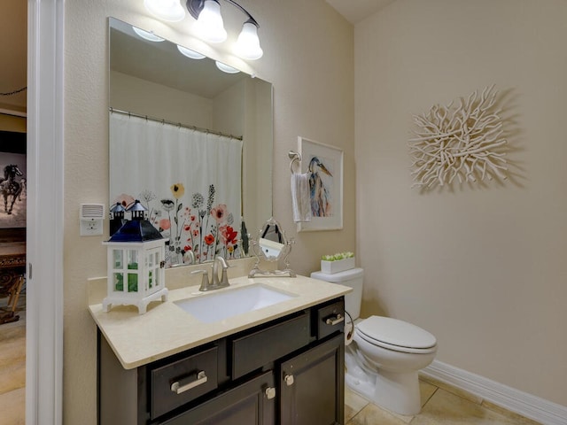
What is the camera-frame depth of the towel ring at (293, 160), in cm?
187.7
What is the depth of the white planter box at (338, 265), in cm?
193.4
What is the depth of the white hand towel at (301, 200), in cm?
185.7
